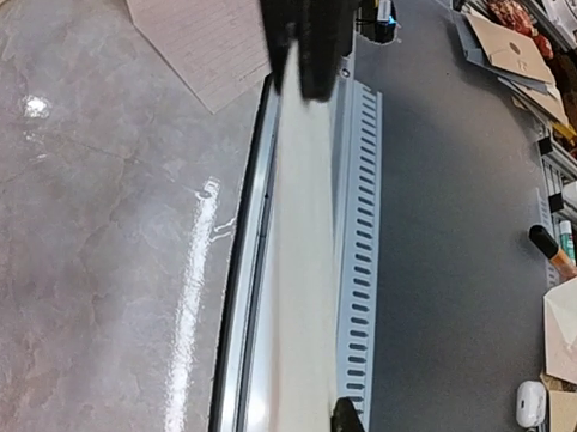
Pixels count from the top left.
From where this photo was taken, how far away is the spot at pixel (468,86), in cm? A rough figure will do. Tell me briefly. The depth of the spot at pixel (468,86) is 56 centimeters.
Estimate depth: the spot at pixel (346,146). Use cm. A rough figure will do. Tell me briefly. Seen from the camera, the spot at pixel (346,146) lies at a depth of 39 centimeters.
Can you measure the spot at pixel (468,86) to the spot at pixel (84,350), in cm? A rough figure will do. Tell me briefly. Straight-line distance, the spot at pixel (468,86) to the spot at pixel (84,350): 58 centimeters.
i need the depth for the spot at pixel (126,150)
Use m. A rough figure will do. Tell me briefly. The spot at pixel (126,150) lies at roughly 0.28 meters from the camera.
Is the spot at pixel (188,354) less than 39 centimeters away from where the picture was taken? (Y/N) Y
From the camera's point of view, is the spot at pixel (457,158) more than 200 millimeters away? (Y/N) Y
